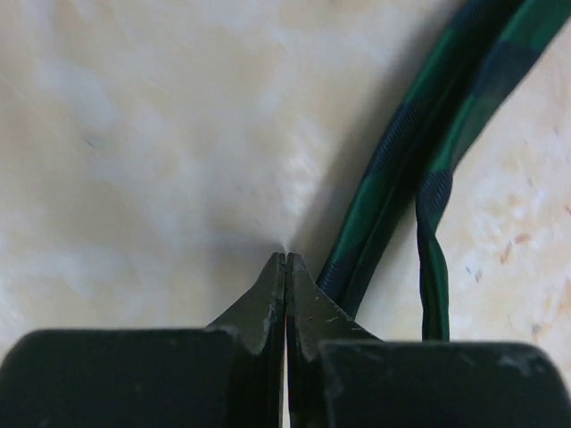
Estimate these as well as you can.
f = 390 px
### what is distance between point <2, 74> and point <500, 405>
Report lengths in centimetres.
Approx. 14.4 centimetres.

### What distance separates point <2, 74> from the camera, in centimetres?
Approx. 11.4 centimetres.

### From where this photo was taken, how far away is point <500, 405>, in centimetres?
Approx. 3.0 centimetres.

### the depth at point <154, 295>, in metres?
Approx. 0.141 metres.

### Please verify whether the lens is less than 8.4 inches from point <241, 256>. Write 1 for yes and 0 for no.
1

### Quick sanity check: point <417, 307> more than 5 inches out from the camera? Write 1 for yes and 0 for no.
1

